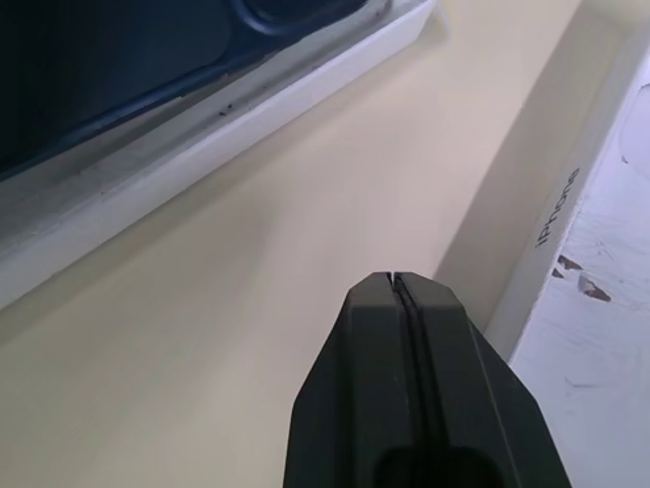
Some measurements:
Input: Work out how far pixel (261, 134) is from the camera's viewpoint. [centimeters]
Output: 14 cm
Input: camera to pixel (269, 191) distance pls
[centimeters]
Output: 14 cm
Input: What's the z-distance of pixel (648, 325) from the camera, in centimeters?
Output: 14 cm
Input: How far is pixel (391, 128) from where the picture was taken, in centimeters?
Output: 15 cm
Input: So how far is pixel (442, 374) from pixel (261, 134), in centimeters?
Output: 10 cm
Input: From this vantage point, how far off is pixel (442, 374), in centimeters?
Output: 6 cm
